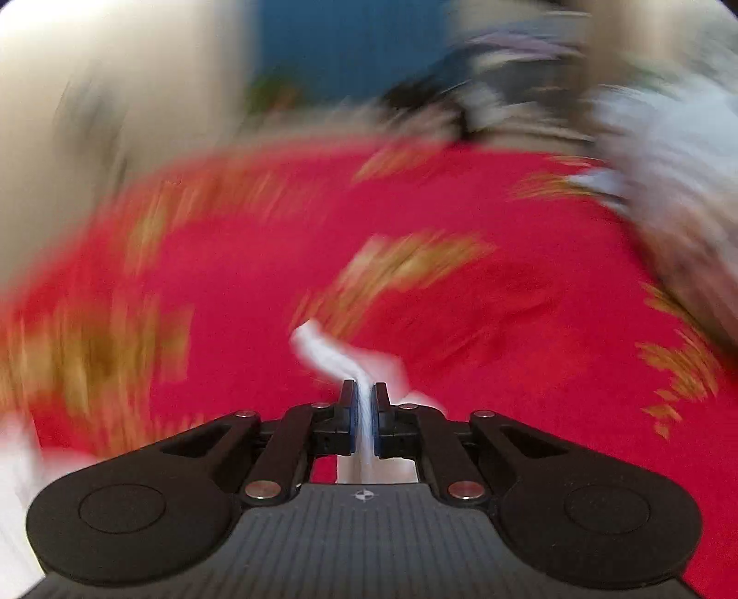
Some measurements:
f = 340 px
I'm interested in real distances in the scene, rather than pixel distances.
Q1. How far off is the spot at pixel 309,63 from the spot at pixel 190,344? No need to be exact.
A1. 215cm.

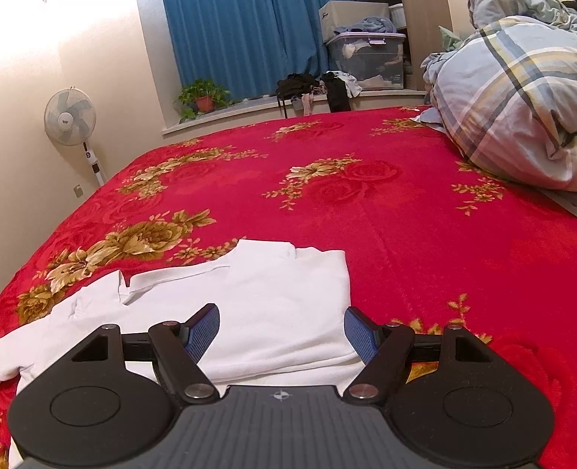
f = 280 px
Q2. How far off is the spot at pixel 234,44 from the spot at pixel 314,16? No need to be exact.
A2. 75cm.

